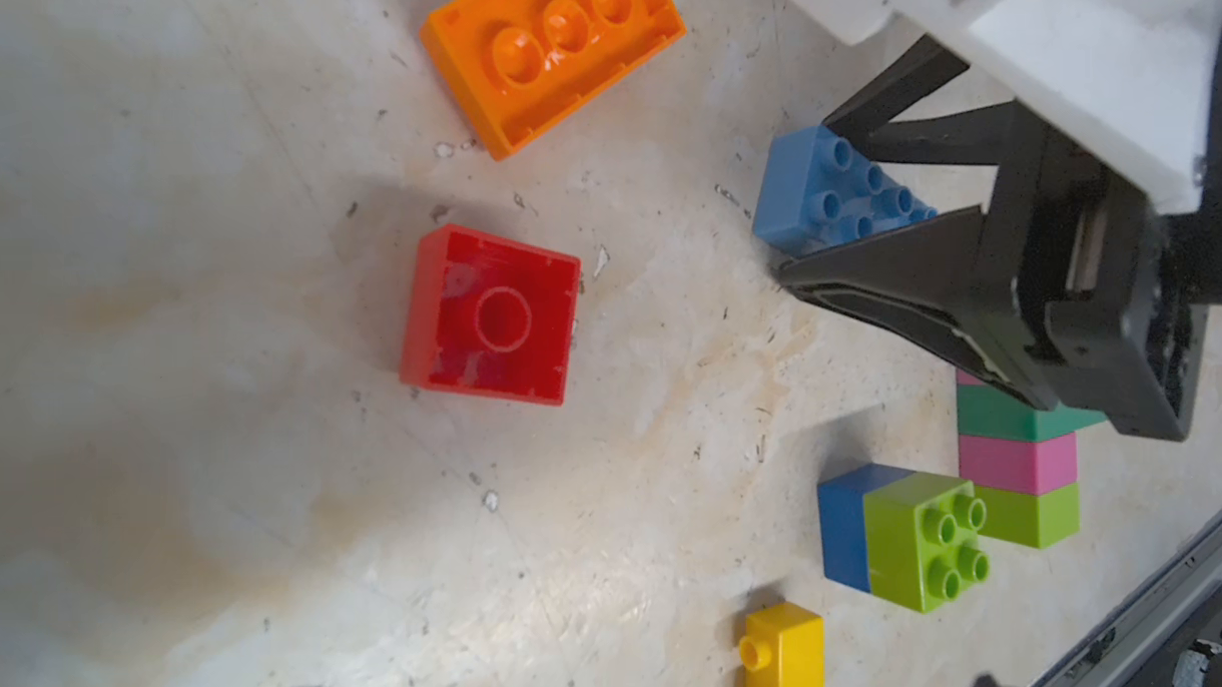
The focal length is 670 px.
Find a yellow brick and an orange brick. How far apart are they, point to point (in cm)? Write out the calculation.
Yellow brick: at (779, 647), depth ≈ 19.6 cm
Orange brick: at (545, 33), depth ≈ 15.6 cm
Offset across the image ≈ 16.3 cm
Depth offset = 19.6 - 15.6 = 4.0 cm
Total distance = √(offset across the image² + depth offset²) = √(16.3² + 4.0²) = 16.8 cm
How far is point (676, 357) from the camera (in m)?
0.193
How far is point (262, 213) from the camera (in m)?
0.136
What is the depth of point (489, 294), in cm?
14.0
